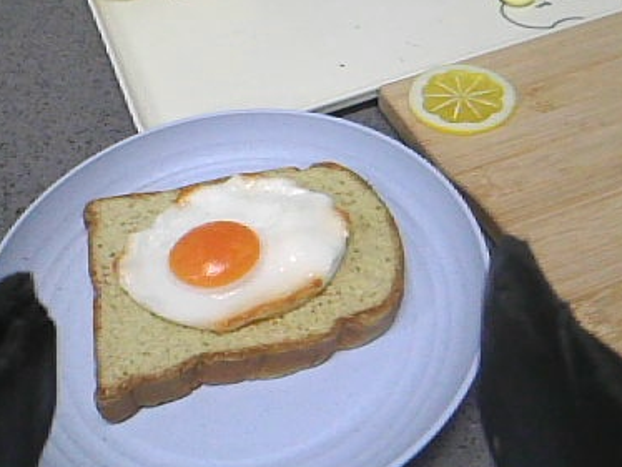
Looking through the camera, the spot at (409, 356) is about 357 millimetres away.
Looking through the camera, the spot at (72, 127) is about 489 millimetres away.
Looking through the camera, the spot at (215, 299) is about 349 millimetres away.
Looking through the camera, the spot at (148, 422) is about 344 millimetres away.
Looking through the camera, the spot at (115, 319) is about 356 millimetres away.
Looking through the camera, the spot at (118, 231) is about 390 millimetres away.
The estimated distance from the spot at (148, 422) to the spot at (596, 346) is 279 millimetres.
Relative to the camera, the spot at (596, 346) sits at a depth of 91 millimetres.
